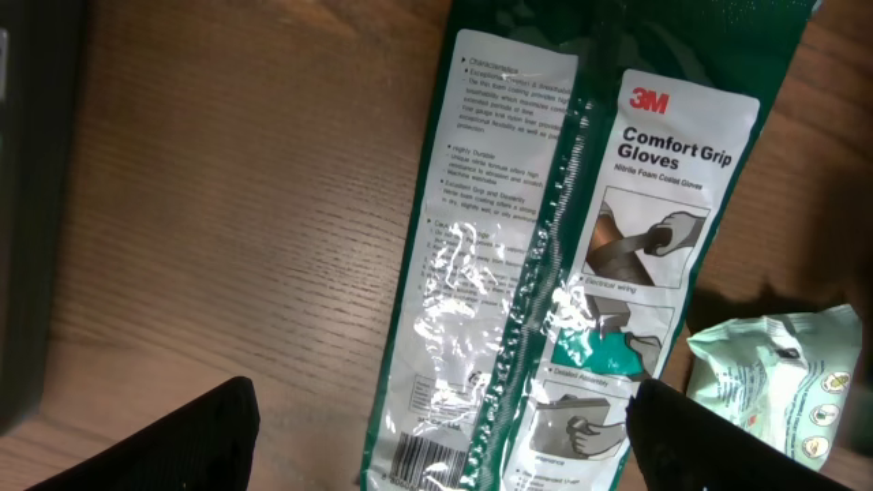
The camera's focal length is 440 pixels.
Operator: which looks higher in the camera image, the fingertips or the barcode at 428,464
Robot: The fingertips
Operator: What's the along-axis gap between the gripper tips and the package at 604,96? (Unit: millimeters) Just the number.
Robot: 115
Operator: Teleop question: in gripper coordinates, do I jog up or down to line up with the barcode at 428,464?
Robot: down
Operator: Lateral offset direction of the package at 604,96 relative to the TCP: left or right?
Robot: right
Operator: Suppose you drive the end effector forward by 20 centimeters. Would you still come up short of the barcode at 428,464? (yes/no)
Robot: No
